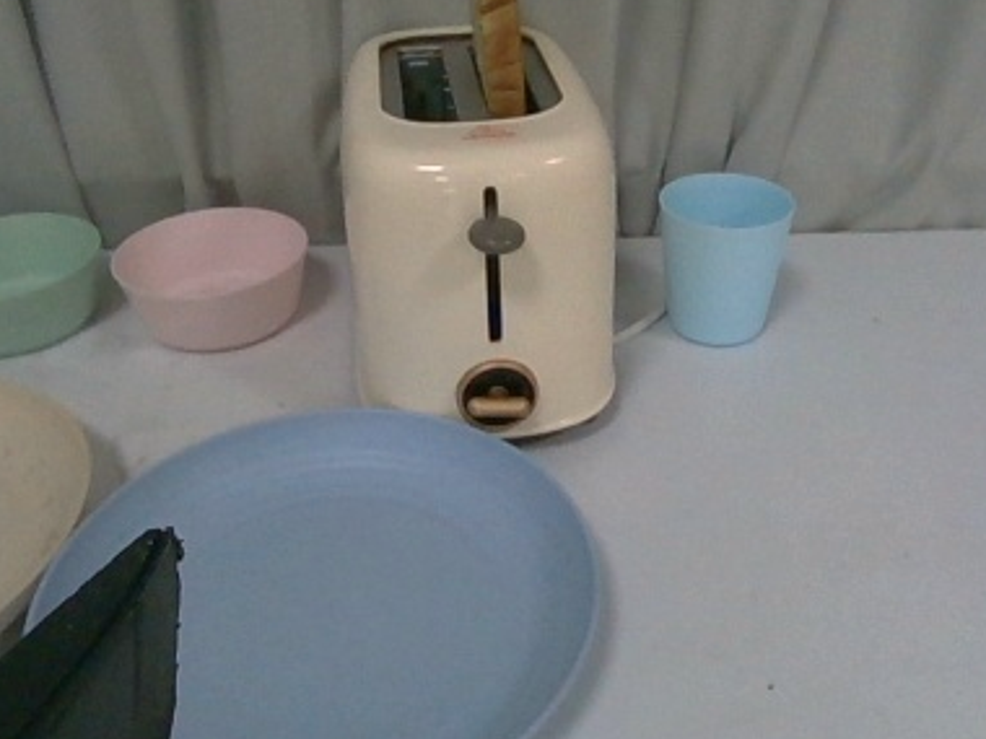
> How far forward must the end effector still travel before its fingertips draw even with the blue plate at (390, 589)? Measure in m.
0.251 m
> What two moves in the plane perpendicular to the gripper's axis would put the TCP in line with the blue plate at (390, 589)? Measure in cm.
left by 4.6 cm / down by 26.4 cm
